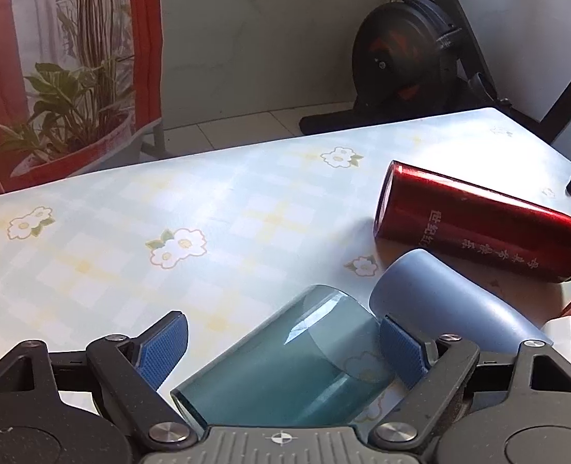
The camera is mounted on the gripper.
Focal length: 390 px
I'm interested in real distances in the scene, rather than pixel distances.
Going straight from pixel column 277, row 42 to pixel column 373, row 106 covers 41.4 cm.
The real-world distance between pixel column 435, row 419 and pixel column 6, row 100 is approximately 76.8 cm.
Between pixel column 373, row 106 and pixel column 85, row 374, the one lying at greater depth is pixel column 373, row 106.
Pixel column 462, row 289 is at a depth of 19.4 cm.
From the camera, pixel column 277, row 42 is more distant than pixel column 123, row 322 by 102.5 cm.
In this image, the depth of pixel column 6, row 100 is roughly 53.8 cm.
